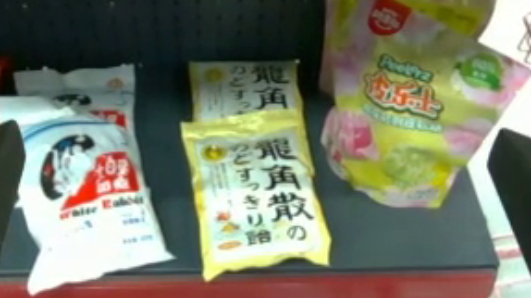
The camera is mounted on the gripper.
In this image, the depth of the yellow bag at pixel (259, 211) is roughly 60.3 centimeters.
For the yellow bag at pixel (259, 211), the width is 12.2 centimeters.
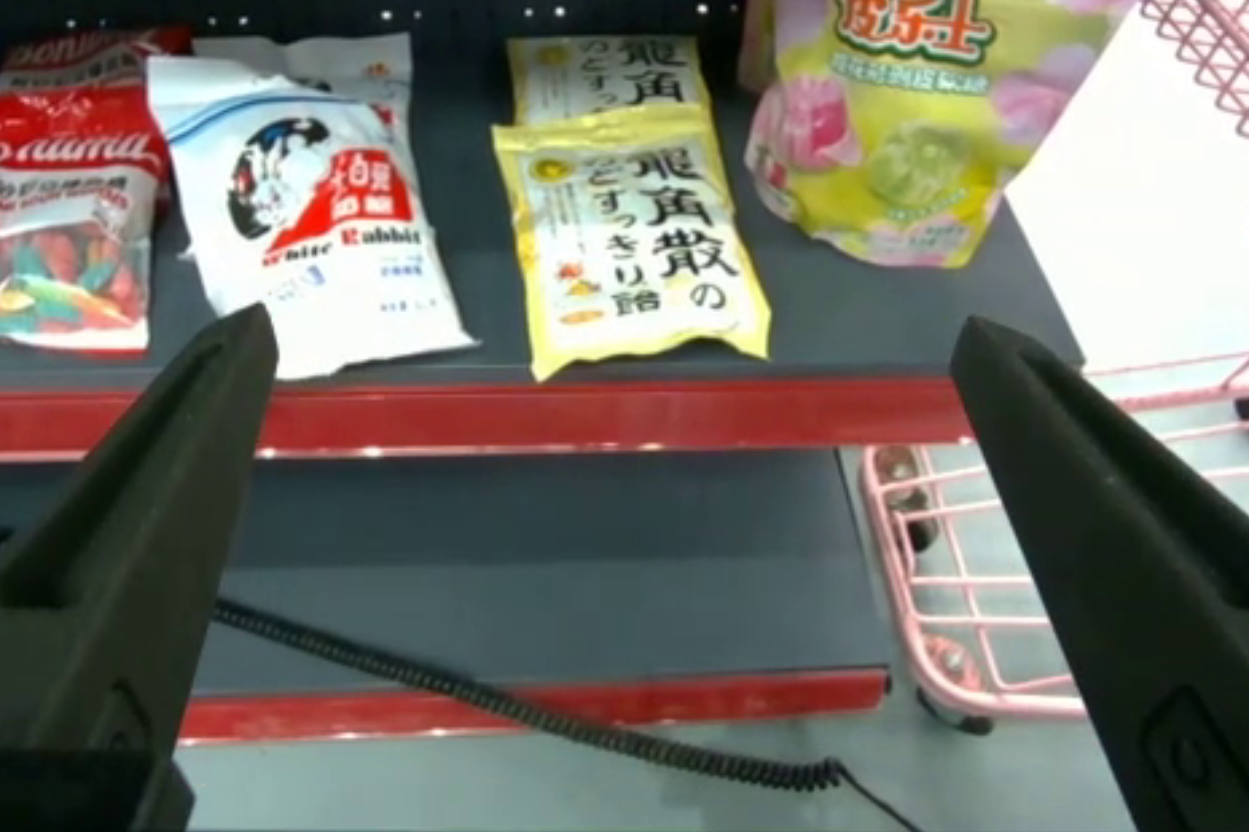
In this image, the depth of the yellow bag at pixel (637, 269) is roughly 46.9 centimeters.
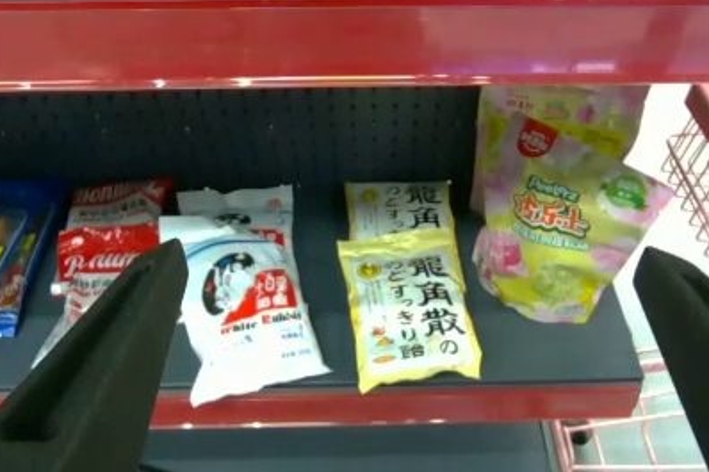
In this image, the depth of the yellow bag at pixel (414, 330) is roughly 60.2 centimeters.
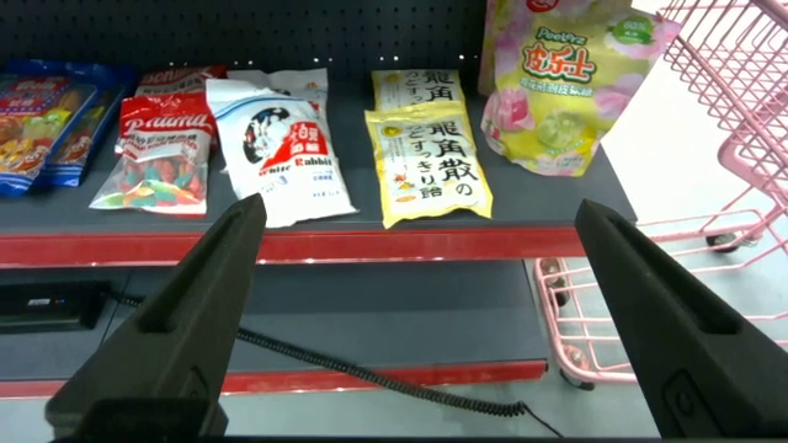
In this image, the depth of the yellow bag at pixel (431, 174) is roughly 46.9 centimeters.
